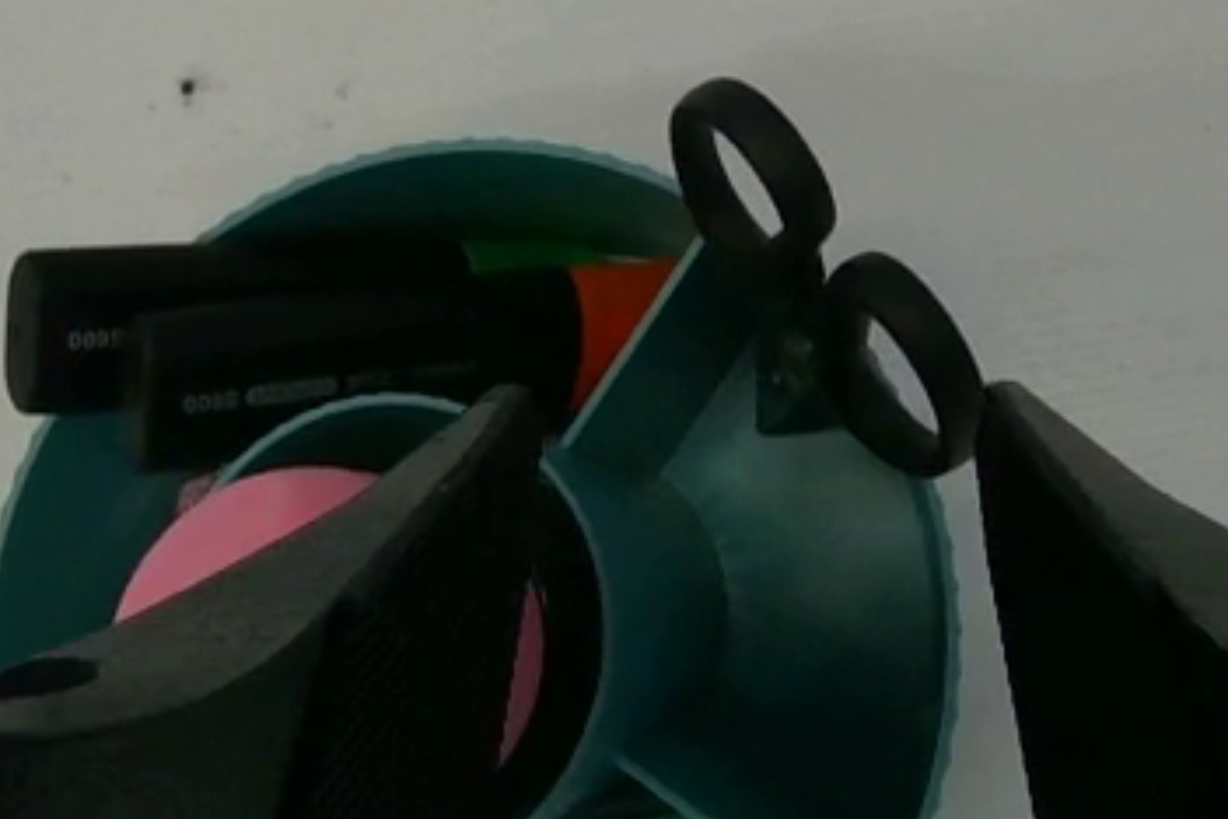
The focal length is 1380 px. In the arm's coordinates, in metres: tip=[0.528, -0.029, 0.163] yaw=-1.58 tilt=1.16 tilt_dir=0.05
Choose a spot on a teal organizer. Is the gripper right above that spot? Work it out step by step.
Teal organizer: pixel (778, 593)
Where the gripper would land: (850, 484)
Error right in the picture ≈ -0.015 m
Error up in the picture ≈ -0.020 m
Picture right, in the arm's axes = (cos(yaw), sin(yaw)) = (cos(-1.58), sin(-1.58)) = (-0.009, -1.000)
Picture up, in the arm's axes = (-sin(yaw), cos(yaw)) = (1.000, -0.009)
Move = error right × picture right + error up × picture up = -0.015 × (-0.009, -1.000) + (-0.020) × (1.000, -0.009) = (-0.020, 0.015) m
New position = tip + move = (0.528, -0.029) + (-0.020, 0.015) = (0.508, -0.014) m
Length of the move = √((-0.020)² + 0.015²) = 0.025 m
Lined up (within 0.02 m)? 0.025 ≥ 0.02, so no
